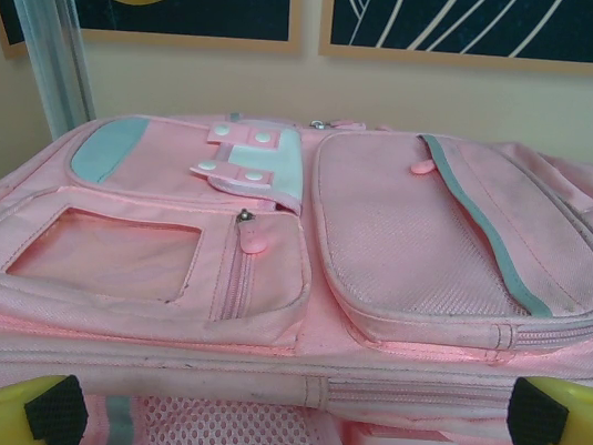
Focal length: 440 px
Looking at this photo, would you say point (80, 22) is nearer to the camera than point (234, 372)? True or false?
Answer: false
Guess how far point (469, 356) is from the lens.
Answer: approximately 18.0 centimetres
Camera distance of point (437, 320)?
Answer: approximately 18.3 centimetres
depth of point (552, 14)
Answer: approximately 41.0 centimetres
